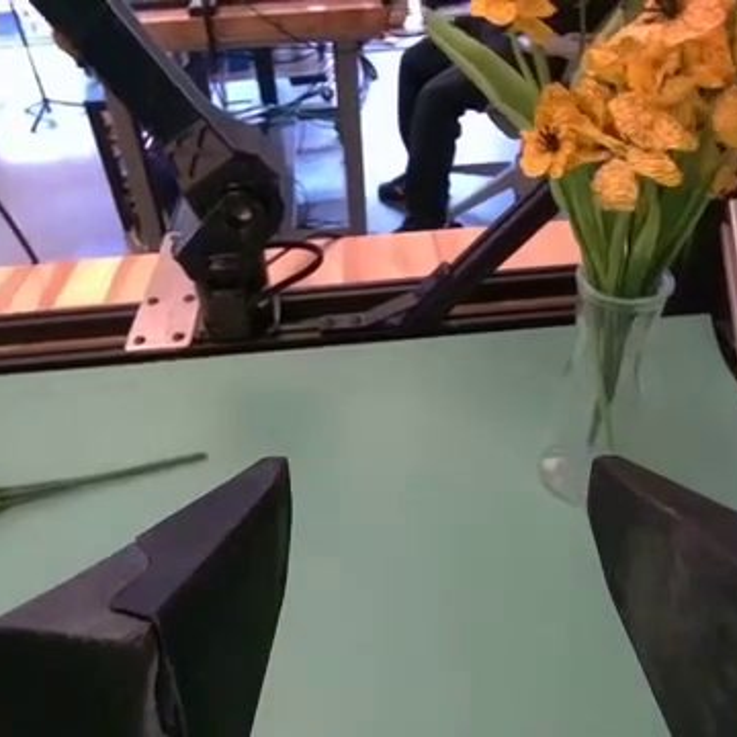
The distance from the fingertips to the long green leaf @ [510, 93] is 18.8 cm.
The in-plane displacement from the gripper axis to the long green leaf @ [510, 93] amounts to 3.8 cm to the right and 7.0 cm up.
